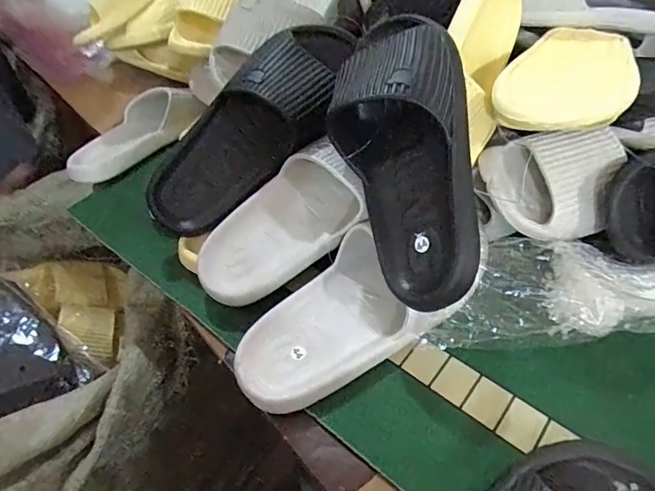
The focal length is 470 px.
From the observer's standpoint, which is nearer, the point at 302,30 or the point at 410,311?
the point at 410,311

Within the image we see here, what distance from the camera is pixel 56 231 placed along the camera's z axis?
78.5 centimetres

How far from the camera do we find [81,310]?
0.748 metres

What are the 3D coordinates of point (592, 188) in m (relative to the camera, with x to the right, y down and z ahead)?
(0.262, -0.057, 0.459)

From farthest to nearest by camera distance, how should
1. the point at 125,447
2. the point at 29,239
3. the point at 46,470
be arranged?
the point at 29,239 → the point at 125,447 → the point at 46,470

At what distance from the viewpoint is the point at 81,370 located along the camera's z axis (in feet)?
2.105

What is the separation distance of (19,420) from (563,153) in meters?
0.597

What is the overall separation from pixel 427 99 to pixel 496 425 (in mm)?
271

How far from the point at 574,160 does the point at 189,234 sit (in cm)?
40.3

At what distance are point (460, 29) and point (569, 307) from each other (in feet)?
0.907

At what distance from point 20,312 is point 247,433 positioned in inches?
14.05

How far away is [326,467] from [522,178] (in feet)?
1.098

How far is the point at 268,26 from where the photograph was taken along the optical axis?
20.36 inches

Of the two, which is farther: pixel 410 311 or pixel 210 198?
pixel 210 198

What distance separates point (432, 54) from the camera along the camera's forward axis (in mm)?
386

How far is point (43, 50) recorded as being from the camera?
94.0 cm

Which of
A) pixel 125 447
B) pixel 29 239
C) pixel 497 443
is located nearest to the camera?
pixel 497 443

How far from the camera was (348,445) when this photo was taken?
0.379 meters

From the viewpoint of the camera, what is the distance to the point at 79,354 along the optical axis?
2.072ft

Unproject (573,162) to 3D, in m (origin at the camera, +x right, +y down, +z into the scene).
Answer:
(0.241, -0.081, 0.456)

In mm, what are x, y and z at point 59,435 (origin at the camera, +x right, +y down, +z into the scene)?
(-282, 200, 491)

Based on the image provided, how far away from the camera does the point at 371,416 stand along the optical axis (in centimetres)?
39.6

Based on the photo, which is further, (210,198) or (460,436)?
(210,198)
